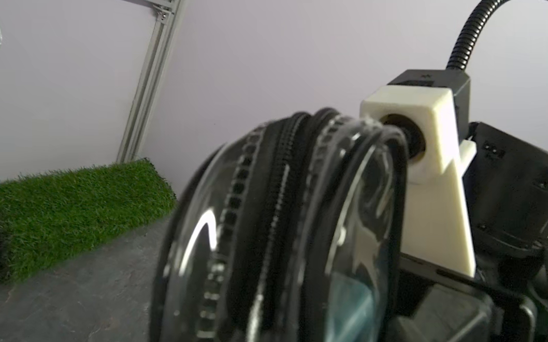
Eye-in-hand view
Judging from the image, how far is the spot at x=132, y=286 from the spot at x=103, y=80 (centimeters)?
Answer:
39.8
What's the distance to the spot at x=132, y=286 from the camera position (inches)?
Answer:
22.8
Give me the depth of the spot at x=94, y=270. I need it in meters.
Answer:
0.571
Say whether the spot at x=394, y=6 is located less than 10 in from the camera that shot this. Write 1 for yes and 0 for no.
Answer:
0
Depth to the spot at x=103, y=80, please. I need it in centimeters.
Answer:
72.3
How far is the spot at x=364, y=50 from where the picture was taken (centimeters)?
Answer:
67.4
